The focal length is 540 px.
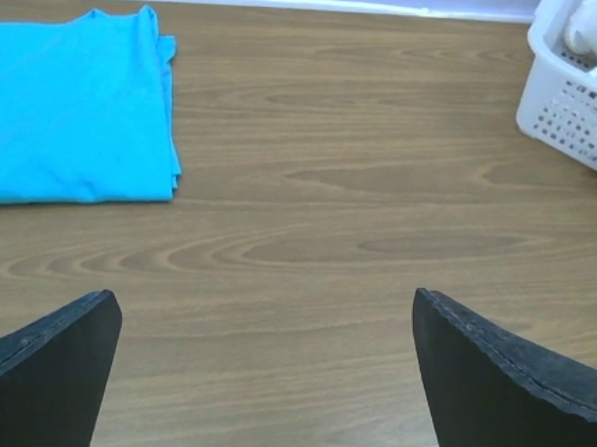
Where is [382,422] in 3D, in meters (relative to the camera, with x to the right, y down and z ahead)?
(0.058, 0.137, 0.368)

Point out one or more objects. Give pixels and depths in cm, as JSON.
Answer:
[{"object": "turquoise shirt", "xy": [27, 110], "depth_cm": 43.6}]

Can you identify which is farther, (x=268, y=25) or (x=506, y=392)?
(x=268, y=25)

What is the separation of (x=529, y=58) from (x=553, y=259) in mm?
275

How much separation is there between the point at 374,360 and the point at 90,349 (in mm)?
292

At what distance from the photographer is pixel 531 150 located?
1.795 ft

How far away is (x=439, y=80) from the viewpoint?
22.87 inches

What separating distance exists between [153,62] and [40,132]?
118 millimetres

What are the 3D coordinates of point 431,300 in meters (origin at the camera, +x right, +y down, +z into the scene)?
(0.034, 0.020, 0.138)

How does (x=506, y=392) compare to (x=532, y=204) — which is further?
(x=532, y=204)

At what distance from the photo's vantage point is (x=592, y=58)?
2.017 ft

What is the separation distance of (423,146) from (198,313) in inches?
10.69

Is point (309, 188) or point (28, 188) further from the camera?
point (309, 188)

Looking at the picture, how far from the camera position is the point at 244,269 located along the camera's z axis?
0.414 metres

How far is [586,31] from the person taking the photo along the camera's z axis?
597 mm

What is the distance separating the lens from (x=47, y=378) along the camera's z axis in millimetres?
106

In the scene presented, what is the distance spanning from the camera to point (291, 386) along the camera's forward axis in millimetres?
370

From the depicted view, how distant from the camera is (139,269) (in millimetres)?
397
